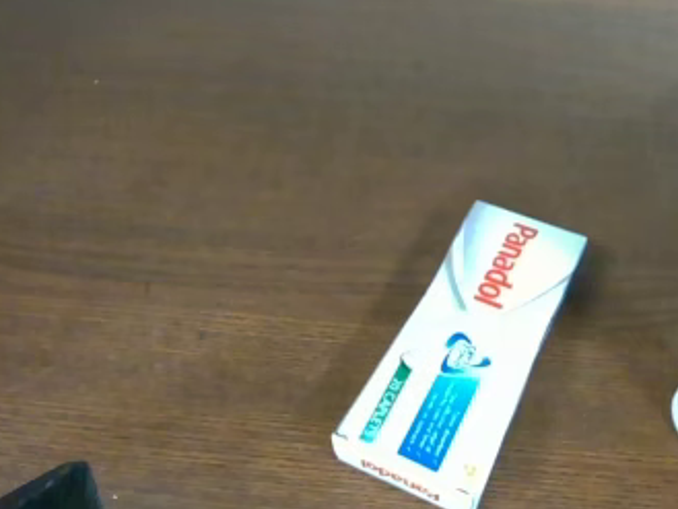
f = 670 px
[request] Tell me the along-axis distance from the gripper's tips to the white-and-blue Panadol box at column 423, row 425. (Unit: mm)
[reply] Around 100 mm forward.
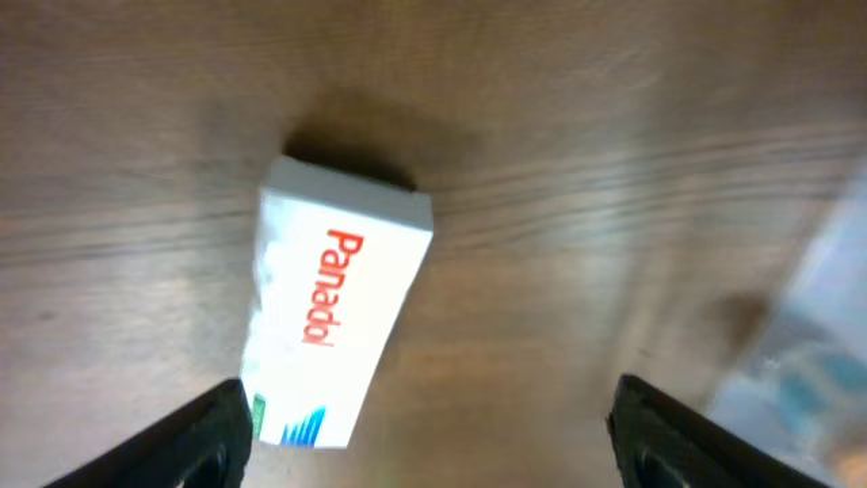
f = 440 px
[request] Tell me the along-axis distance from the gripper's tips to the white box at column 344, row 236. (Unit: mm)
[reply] Around 45 mm forward.
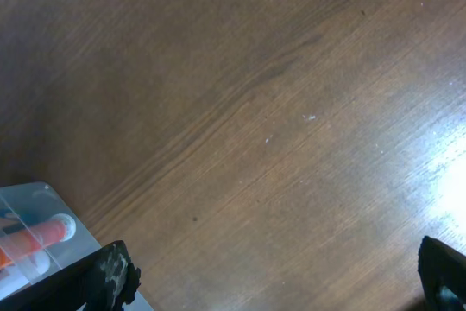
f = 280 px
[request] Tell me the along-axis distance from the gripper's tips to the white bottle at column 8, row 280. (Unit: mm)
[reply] Around 145 mm forward.
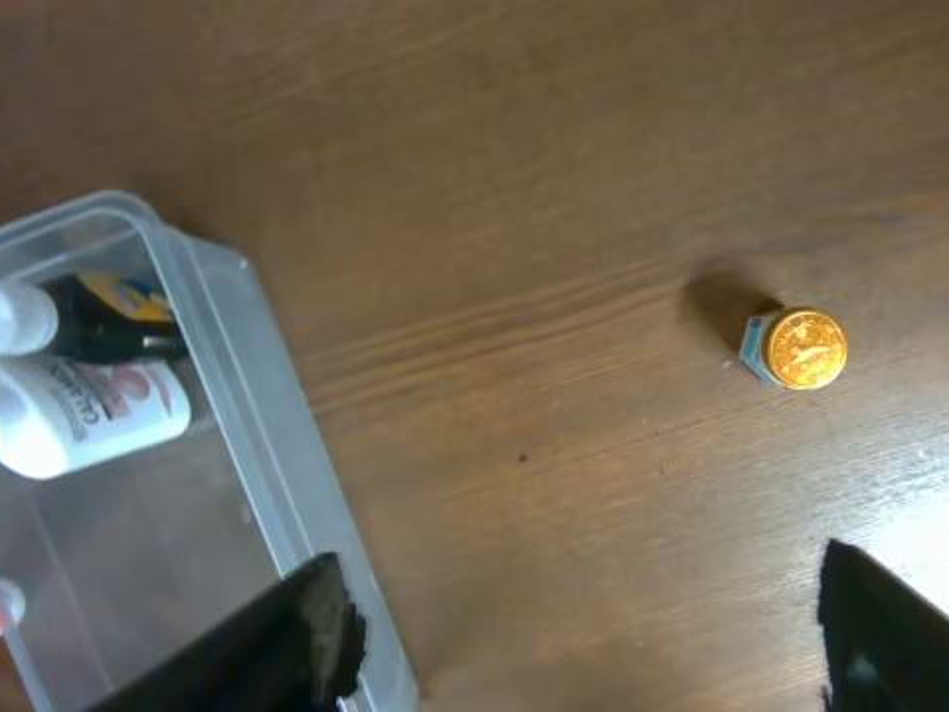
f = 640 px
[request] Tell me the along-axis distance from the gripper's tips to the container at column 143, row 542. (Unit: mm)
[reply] Around 227 mm forward.
